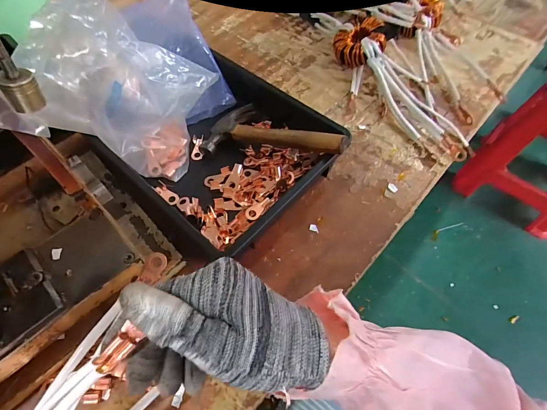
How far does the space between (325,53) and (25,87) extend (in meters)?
0.511

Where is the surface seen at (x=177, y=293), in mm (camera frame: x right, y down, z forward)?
(-52, 48, 168)

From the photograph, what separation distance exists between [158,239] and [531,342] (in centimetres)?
114.1

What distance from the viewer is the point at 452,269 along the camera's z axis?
102.7cm

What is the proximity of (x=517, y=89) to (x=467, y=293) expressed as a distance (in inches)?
62.42

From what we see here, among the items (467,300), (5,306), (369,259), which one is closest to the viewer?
(5,306)

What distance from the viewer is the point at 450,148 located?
47.4 centimetres

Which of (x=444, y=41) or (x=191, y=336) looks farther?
(x=444, y=41)

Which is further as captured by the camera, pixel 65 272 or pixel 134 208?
pixel 134 208

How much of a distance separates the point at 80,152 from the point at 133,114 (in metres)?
0.102

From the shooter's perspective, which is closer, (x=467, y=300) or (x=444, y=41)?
(x=444, y=41)

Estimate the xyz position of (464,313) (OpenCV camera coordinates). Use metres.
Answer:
(0.630, 0.358, 1.009)

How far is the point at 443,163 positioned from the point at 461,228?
2.551 feet

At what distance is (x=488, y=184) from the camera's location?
47.09 inches

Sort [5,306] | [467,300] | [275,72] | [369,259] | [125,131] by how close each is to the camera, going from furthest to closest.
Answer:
1. [467,300]
2. [275,72]
3. [125,131]
4. [369,259]
5. [5,306]

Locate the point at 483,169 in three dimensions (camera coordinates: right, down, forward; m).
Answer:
(0.848, -0.145, 1.239)

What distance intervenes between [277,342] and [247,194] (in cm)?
28.4

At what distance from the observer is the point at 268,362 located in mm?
164

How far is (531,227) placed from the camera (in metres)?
1.183

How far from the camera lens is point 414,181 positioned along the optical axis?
1.489ft

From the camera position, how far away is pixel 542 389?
0.915 metres

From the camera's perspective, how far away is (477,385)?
8.66 inches

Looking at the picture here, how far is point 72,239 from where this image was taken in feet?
1.061
